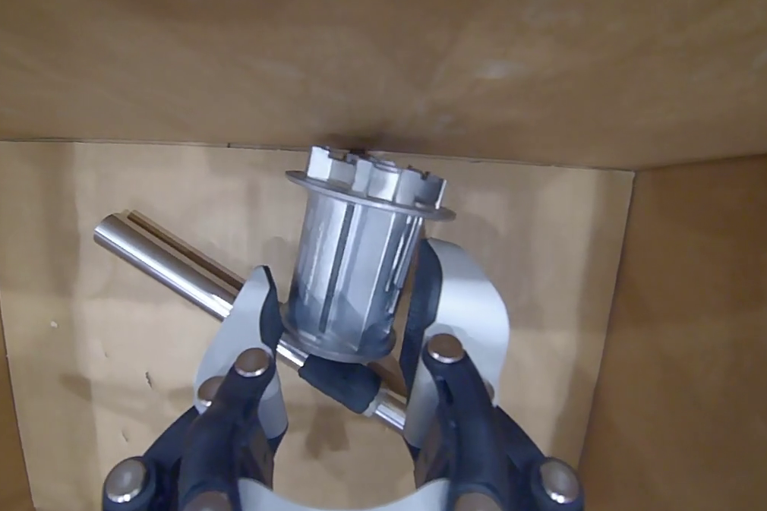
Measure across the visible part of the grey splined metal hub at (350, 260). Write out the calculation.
Real size ≈ 6.5 cm
Endpoints: (322, 359), (380, 160)
Apparent size = √((380 − 322)² + (359 − 160)²) = 207 px
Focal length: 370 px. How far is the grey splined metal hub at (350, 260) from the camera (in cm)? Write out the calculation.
Depth = focal length × real size ÷ apparent size = 370 × 6.5 ÷ 207 = 11.6 cm
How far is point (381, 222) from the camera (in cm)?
11.1
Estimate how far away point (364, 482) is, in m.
0.18
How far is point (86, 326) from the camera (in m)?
0.17
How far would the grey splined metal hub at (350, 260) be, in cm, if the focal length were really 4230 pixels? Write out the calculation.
Depth = focal length × real size ÷ apparent size = 4230 × 6.5 ÷ 207 = 132.8 cm
